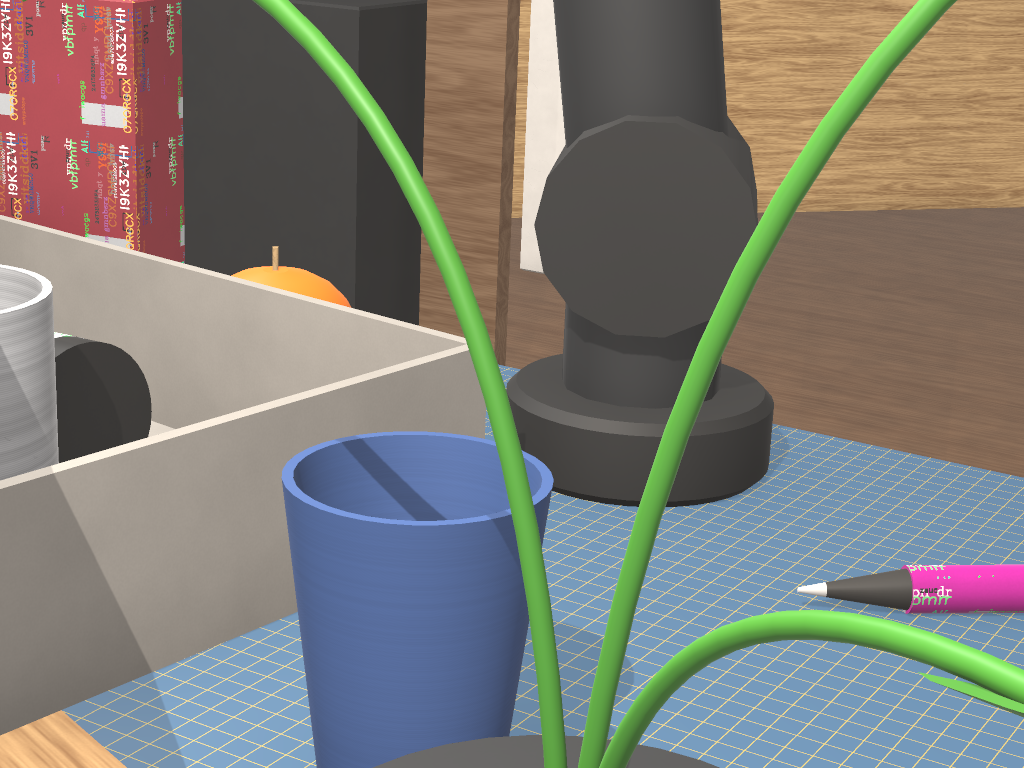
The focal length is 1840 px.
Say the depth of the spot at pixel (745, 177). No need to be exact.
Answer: approx. 70 centimeters
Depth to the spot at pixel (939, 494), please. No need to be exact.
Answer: approx. 76 centimeters
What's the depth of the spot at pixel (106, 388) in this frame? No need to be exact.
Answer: approx. 66 centimeters
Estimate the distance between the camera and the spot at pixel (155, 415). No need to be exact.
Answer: approx. 79 centimeters
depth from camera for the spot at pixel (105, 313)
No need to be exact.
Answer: approx. 80 centimeters
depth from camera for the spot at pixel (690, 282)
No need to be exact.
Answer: approx. 71 centimeters
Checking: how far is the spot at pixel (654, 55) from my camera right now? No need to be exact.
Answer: approx. 70 centimeters
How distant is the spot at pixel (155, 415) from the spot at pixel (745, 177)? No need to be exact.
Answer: approx. 28 centimeters
